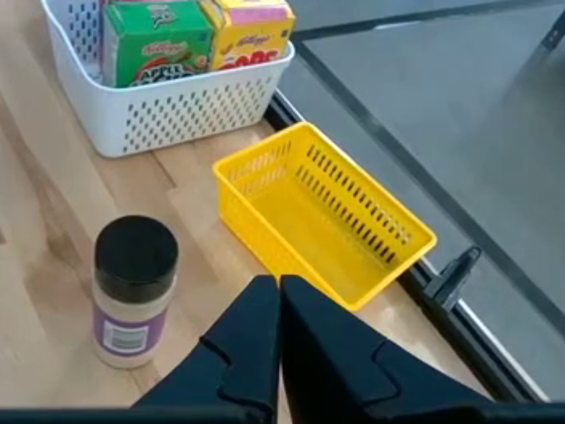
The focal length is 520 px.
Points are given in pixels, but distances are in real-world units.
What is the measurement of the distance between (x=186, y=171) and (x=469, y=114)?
6.448 feet

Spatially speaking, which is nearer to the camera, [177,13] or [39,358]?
[39,358]

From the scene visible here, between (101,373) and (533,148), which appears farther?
(533,148)

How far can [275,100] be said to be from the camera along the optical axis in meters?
0.526

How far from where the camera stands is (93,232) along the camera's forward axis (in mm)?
398

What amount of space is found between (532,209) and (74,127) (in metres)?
1.812

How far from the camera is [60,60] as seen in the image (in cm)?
43.9

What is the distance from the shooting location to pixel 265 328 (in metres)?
0.080

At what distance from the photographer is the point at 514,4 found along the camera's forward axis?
9.907 ft

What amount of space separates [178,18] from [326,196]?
0.626 feet

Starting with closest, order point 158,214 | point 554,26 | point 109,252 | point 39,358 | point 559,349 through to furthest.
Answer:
point 109,252 → point 39,358 → point 158,214 → point 559,349 → point 554,26

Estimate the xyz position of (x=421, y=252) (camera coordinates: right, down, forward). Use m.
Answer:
(0.101, 0.030, 0.398)

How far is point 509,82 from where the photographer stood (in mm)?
2441

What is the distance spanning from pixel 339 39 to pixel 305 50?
21.2cm

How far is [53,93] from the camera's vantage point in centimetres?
47.8

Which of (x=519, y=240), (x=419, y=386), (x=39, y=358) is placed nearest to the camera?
(x=419, y=386)

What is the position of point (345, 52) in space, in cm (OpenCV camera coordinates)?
(26.3, -67.8, 226.4)

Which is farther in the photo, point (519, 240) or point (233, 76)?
point (519, 240)

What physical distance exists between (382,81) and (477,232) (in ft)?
2.530

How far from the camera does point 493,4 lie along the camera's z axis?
2946 mm

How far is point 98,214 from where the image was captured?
1.342 feet

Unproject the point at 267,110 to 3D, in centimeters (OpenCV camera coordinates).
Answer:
(-1.6, -10.2, 52.7)

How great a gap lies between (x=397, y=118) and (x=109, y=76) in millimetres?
1775
